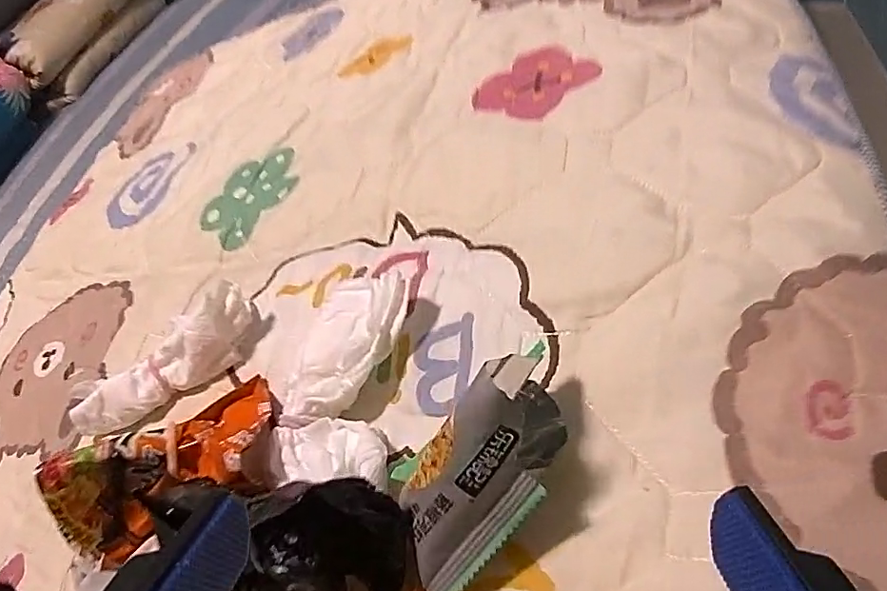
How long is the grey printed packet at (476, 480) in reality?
about 3.0 in
